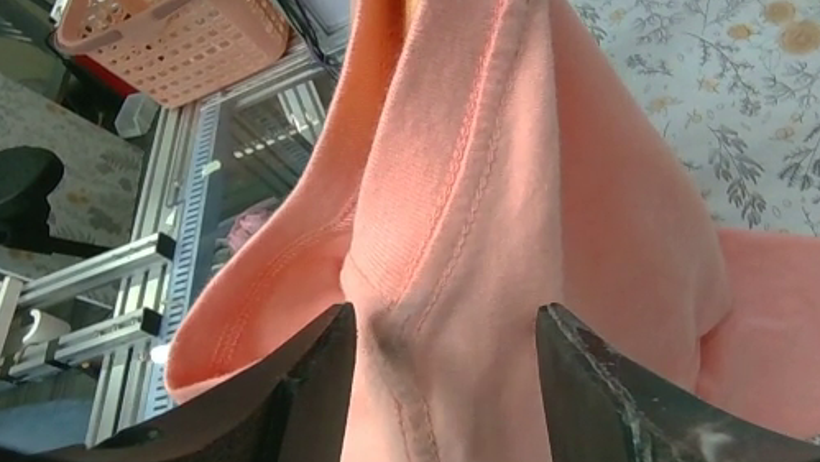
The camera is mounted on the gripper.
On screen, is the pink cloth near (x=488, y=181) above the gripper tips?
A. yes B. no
A

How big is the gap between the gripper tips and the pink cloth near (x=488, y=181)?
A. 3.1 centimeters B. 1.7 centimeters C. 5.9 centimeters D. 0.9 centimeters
A

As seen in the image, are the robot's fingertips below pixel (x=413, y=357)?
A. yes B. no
B

